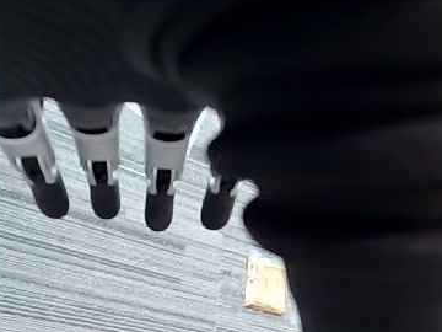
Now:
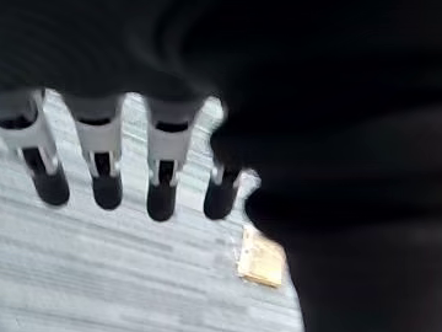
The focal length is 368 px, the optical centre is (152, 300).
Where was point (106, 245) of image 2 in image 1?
[121, 280]
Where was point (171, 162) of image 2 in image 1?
moved
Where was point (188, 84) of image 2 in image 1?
on the gripper
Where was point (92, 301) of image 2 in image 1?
out of view
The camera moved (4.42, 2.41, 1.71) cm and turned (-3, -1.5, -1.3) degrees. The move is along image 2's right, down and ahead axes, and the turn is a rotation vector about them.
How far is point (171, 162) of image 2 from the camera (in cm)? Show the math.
Same point in image 1: it moved, so can't triangulate
Estimated depth: about 17.1 cm
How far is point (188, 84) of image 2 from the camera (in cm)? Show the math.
Same point in image 1: it moves with the camera, so can't triangulate
Estimated depth: about 5.7 cm
